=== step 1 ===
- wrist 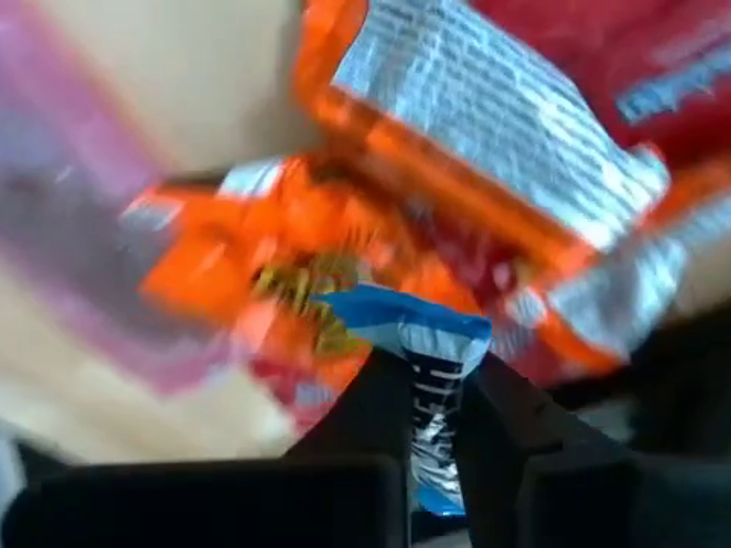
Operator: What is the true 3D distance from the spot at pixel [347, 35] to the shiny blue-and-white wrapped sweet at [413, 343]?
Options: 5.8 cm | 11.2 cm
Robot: 5.8 cm
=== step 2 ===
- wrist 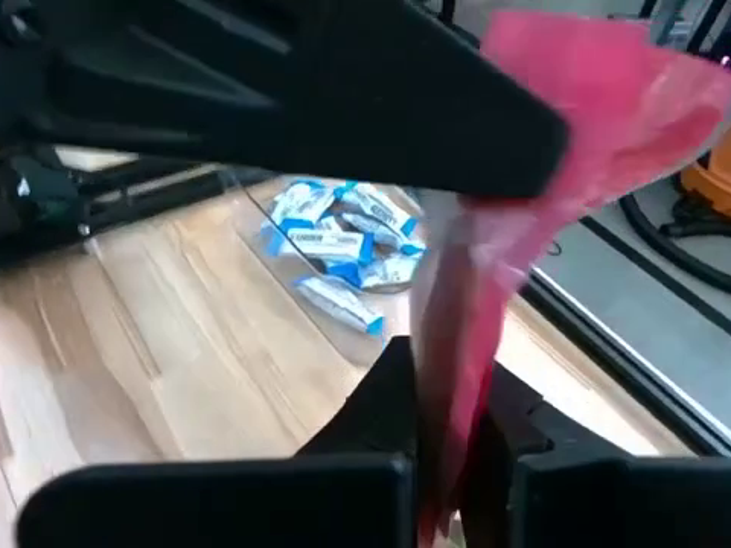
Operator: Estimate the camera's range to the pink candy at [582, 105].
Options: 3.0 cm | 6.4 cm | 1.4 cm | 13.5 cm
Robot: 6.4 cm
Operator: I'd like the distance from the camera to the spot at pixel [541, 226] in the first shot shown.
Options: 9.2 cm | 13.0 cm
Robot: 9.2 cm
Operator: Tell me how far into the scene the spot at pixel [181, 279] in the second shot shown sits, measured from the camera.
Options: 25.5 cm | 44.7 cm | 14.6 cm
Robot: 44.7 cm
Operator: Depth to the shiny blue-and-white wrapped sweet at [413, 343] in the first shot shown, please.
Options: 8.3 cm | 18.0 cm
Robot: 8.3 cm
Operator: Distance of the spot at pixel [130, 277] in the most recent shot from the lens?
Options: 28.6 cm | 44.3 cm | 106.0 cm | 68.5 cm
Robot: 44.3 cm
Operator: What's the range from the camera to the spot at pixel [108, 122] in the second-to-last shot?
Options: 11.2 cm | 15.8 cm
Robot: 11.2 cm
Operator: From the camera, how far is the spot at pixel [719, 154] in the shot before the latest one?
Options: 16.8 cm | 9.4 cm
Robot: 9.4 cm
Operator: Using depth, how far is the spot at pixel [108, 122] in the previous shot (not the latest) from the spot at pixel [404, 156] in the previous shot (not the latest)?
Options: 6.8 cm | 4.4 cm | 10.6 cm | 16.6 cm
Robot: 6.8 cm
